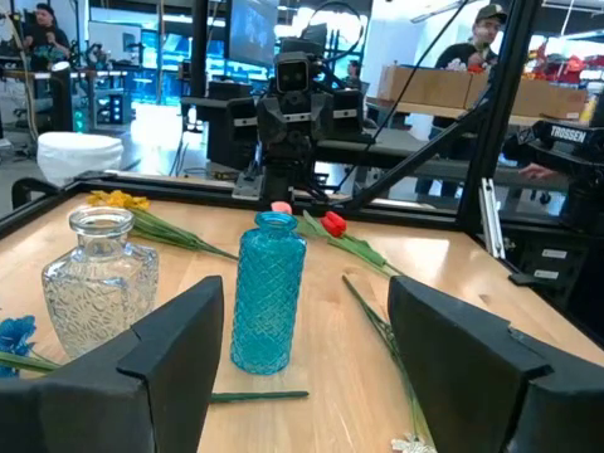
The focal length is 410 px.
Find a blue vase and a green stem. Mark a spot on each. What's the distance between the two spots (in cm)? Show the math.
Blue vase: pixel (273, 246), depth ≈ 30.9 cm
Green stem: pixel (5, 359), depth ≈ 28.4 cm
Difference across the image ≈ 20.4 cm
Depth difference = 30.9 − 28.4 = 2.5 cm
Straight-line distance = √(difference across the image² + depth difference²) = √(20.4² + 2.5²) = 20.6 cm
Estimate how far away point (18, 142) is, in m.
4.338
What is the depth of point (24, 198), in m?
0.688
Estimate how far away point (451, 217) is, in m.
0.815
